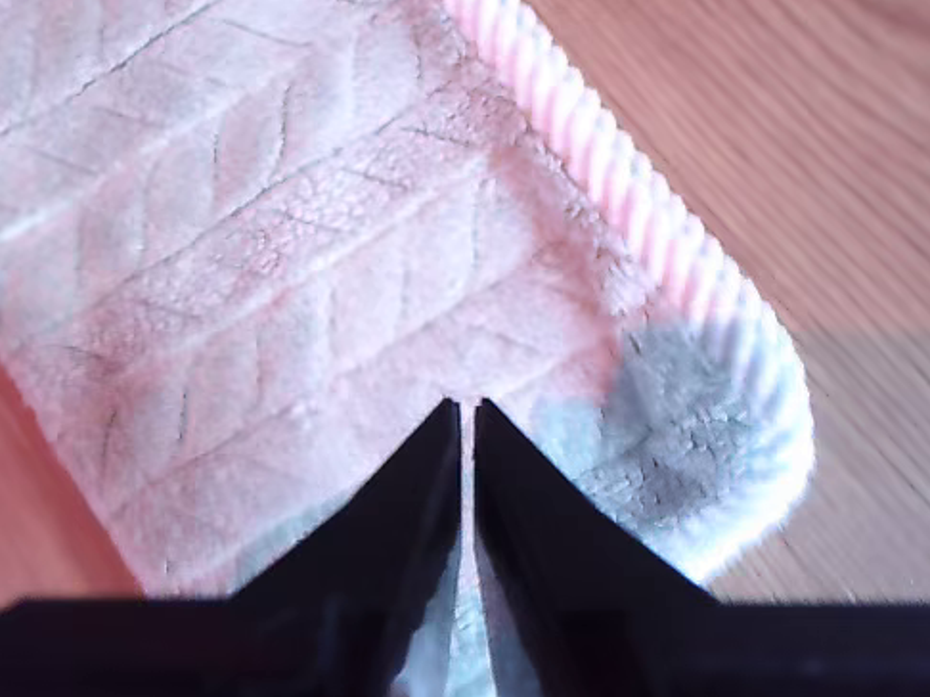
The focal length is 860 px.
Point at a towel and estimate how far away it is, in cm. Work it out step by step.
Location: (230, 180)
Endpoints: (14, 378), (505, 0)
Apparent span = sqrt((505 - 14)^2 + (378 - 0)^2) = 620 px
Actual span ≈ 13.5 cm
Depth = focal length * actual span / apparent span = 860 * 13.5 / 620 = 18.7 cm
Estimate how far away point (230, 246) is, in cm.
19.0
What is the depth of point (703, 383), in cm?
17.2
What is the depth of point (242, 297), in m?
0.189
